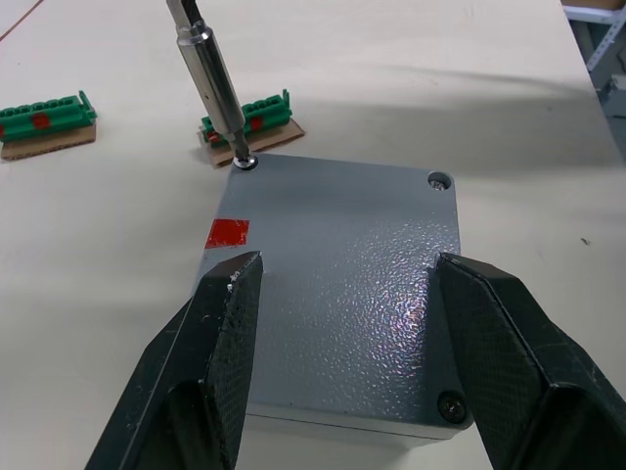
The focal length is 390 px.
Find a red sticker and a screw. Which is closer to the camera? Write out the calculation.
Red sticker: pixel (229, 232), depth: about 11.1 cm
Screw: pixel (451, 403), depth: about 8.2 cm
Depths: 8.2 < 11.1
Closer to the camera: screw
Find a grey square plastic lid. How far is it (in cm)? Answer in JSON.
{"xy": [348, 235], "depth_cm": 10.9}
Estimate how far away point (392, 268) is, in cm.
10.2
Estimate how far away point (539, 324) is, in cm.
6.3
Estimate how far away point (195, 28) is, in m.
0.09
